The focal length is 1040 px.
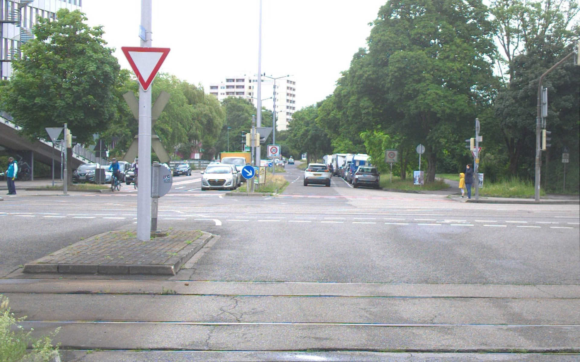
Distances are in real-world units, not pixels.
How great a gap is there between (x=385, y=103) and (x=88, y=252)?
55383mm

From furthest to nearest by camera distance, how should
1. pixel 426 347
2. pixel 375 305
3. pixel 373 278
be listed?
1. pixel 373 278
2. pixel 375 305
3. pixel 426 347

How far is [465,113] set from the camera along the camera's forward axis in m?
65.0

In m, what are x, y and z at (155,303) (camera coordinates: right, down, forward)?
(-1.41, 1.33, 11.01)

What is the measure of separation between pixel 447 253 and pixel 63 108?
3723 cm

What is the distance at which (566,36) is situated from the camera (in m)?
65.8

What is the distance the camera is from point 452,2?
6858 cm

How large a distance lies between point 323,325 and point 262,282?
3591mm

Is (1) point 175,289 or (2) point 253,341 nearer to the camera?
(2) point 253,341

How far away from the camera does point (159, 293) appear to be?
39.4 feet

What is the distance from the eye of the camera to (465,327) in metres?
9.84

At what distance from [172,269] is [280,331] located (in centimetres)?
449

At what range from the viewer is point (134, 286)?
1257cm

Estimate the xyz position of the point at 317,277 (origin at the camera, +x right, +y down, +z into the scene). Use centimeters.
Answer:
(39, 132, 1368)

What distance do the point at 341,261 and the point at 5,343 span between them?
8916 mm

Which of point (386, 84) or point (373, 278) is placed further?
point (386, 84)

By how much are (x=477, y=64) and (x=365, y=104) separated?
7.69 meters

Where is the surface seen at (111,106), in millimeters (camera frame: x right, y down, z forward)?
(-8829, -3527, 51572)

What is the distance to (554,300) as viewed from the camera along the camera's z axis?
11.9 meters

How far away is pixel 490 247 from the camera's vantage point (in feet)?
57.0

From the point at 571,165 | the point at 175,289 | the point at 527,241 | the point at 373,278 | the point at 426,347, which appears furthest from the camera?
the point at 571,165

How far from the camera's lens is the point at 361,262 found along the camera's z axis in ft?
50.0
